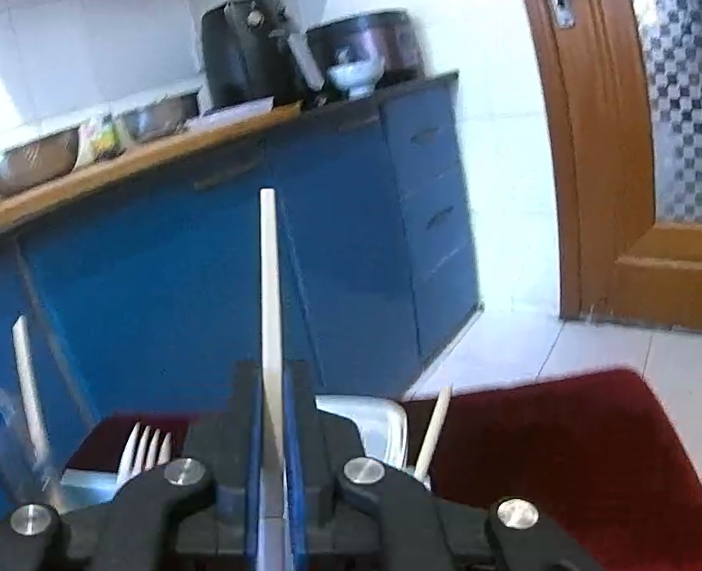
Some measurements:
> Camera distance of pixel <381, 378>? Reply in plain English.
The camera is separated from pixel <381, 378> by 1264 mm.
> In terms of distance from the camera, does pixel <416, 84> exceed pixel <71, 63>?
yep
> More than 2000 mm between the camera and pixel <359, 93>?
nope
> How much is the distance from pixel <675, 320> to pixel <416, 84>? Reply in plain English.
The vector from pixel <675, 320> to pixel <416, 84> has a length of 1020 mm.
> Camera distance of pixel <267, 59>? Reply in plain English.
The picture puts pixel <267, 59> at a depth of 1061 mm.
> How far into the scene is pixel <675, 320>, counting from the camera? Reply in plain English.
The distance between the camera and pixel <675, 320> comes out to 1270 mm.
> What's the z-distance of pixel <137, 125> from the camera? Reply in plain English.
The distance between the lens and pixel <137, 125> is 990 mm.
